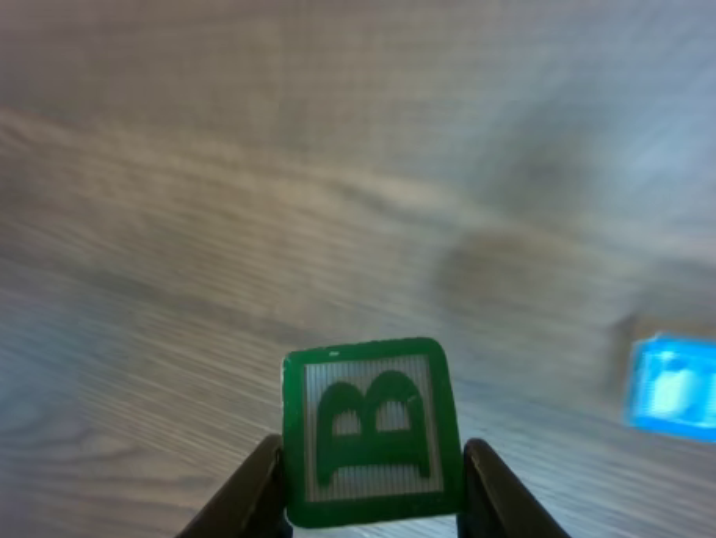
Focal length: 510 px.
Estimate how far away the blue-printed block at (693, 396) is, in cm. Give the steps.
Real span ≈ 3.1 cm
Endpoints: (688, 437), (701, 340)
Span in the image = √((701 - 688)² + (437 - 340)²) = 98 px
Distance from the camera = focal length × real span / span in the image = 510 × 3.1 / 98 = 16.1 cm
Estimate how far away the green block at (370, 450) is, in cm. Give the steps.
Real span ≈ 2.9 cm
Endpoints: (360, 345), (377, 519)
Span in the image = √((377 - 360)² + (519 - 345)²) = 175 px
Distance from the camera = focal length × real span / span in the image = 510 × 2.9 / 175 = 8.5 cm
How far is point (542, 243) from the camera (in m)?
0.191
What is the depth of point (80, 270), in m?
0.265
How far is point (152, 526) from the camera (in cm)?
27.9
